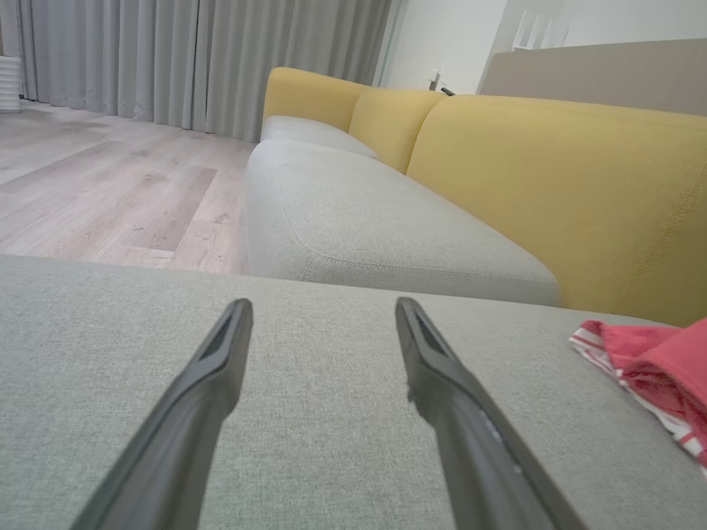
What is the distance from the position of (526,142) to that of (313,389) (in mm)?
956

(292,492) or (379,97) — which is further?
(379,97)

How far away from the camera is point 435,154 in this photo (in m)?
1.413

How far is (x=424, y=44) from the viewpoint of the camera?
7.947ft

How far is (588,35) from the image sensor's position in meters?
1.472

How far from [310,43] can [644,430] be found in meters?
3.635

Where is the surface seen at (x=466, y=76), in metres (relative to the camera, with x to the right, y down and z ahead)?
(0.564, -0.950, 1.885)

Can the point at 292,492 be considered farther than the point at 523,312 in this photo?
No

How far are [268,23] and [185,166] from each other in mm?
1813

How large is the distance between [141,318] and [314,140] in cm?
155.1

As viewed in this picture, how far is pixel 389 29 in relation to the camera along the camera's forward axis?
10.361 ft

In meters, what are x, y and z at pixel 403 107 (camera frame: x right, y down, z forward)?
(0.236, -0.750, 1.769)

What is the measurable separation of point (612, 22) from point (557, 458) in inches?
68.21

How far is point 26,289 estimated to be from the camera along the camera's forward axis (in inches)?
9.75

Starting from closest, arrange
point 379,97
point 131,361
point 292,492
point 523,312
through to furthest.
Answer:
point 292,492 → point 131,361 → point 523,312 → point 379,97

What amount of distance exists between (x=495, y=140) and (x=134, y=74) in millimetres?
3210

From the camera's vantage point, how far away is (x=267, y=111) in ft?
8.765

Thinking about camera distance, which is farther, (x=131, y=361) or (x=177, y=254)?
(x=177, y=254)

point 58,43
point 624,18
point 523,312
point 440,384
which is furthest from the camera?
point 58,43

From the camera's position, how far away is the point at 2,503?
0.120 m

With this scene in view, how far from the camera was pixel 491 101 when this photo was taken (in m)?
1.212

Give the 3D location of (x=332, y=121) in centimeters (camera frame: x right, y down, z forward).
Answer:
(-15.8, -105.2, 266.3)

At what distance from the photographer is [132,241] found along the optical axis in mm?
1098
